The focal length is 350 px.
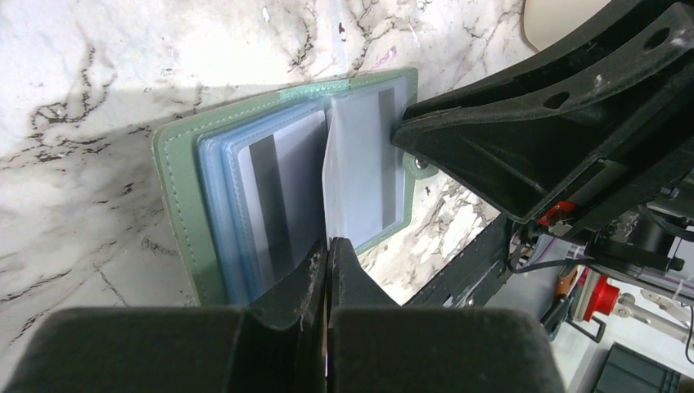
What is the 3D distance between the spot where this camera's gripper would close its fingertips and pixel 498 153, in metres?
0.091

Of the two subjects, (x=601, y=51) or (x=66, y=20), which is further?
(x=601, y=51)

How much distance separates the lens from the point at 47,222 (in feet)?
0.344

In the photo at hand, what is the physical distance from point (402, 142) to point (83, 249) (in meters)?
0.146

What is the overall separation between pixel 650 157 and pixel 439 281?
0.706 ft

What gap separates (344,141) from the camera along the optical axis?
175 millimetres

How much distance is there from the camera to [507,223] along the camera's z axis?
40.9cm

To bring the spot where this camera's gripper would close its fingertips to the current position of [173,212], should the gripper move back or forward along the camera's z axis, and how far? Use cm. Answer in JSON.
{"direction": "back", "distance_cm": 3.2}

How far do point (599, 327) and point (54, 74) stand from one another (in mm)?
3036

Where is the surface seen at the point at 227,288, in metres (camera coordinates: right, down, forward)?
(-0.048, 0.034, 0.138)

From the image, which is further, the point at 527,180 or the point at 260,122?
the point at 527,180

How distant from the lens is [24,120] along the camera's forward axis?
9.4 cm

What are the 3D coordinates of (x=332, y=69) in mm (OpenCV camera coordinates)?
(-8, -60, 162)

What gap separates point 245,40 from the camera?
0.130m

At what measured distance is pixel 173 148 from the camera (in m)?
0.113

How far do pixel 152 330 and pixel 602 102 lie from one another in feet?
0.510

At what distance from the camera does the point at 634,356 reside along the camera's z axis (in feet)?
7.540

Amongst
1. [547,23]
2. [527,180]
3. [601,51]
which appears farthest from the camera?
[547,23]

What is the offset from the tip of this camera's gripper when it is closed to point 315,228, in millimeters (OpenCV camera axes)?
(-9, -6, 20)

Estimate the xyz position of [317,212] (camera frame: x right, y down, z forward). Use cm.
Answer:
(-1.6, 0.5, 16.7)

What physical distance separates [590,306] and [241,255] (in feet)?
5.064

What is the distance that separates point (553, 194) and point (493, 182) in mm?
30

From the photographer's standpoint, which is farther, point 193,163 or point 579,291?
point 579,291

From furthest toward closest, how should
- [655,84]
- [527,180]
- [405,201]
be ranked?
1. [405,201]
2. [527,180]
3. [655,84]

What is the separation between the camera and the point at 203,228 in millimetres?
125

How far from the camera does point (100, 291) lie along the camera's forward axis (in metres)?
0.121

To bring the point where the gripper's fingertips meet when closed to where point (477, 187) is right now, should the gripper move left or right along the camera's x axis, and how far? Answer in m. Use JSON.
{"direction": "right", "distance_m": 0.074}
